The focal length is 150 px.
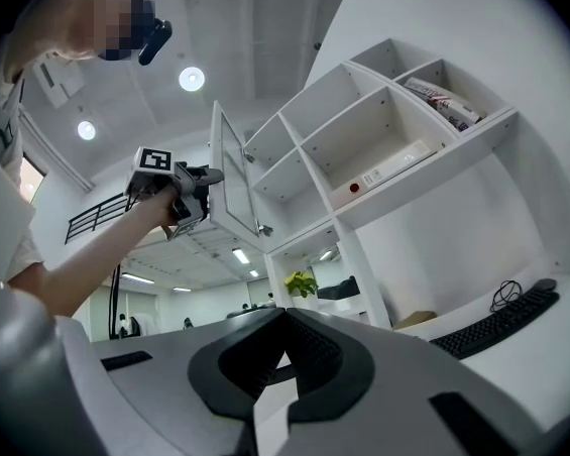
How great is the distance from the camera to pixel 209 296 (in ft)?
14.958

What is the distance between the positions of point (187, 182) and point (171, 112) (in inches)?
176.48

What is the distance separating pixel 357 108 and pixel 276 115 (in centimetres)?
42.0

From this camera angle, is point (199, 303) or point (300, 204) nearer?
point (300, 204)

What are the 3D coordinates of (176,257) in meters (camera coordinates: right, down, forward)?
(-2.468, 0.657, 2.988)

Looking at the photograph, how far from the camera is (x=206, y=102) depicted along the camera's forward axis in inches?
114.50

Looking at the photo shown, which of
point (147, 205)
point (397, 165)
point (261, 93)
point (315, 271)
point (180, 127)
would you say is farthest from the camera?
point (315, 271)

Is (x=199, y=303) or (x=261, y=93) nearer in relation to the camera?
(x=261, y=93)

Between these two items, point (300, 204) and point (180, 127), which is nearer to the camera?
point (300, 204)

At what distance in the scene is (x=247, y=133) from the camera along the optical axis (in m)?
3.519

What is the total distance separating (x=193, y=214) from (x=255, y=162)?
0.687 meters

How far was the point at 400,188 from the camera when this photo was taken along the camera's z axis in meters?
0.352

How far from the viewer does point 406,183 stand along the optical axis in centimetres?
33.4

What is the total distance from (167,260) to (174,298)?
6.920 ft

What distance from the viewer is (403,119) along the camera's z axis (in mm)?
414

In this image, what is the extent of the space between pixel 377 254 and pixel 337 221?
3.253ft

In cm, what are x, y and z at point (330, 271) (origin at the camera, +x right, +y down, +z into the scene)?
(184.8, 178.6, 589.2)

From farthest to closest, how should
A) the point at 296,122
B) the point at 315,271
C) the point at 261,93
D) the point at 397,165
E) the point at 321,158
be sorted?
1. the point at 315,271
2. the point at 261,93
3. the point at 296,122
4. the point at 321,158
5. the point at 397,165

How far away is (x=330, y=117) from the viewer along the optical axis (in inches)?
29.16

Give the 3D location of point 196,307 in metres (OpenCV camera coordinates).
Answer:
(-2.902, 2.559, 4.200)

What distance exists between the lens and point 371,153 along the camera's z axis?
590mm

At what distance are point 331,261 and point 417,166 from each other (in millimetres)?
6065

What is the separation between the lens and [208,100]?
9.519 feet
